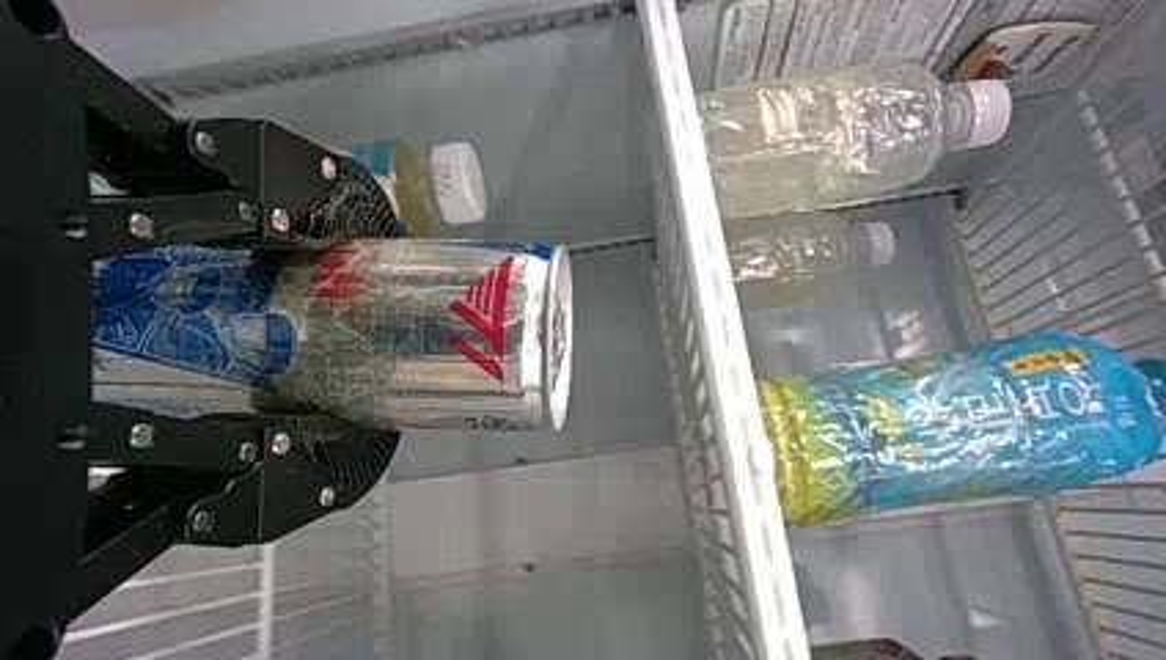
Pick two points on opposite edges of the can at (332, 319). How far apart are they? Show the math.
Physical size ≈ 4.3 cm
Endpoints: (332, 248), (332, 413)
Apparent size = 413 − 248 = 165 px
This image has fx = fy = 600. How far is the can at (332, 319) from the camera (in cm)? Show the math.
Depth = focal length × physical size ÷ apparent size = 600 × 4.3 ÷ 165 = 15.6 cm
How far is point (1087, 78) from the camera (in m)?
0.380
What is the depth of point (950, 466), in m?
0.231
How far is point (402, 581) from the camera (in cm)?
51.8
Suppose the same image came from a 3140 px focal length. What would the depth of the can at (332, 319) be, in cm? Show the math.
Depth = focal length × physical size ÷ apparent size = 3140 × 4.3 ÷ 165 = 81.8 cm
